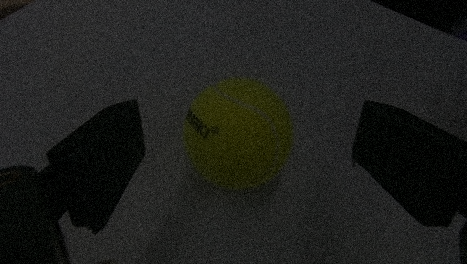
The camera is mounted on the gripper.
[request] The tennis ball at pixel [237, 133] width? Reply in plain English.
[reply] About 2.4 inches, judging by the image.
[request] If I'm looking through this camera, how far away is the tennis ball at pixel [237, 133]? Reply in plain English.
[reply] It's roughly 4.6 inches from the lens.
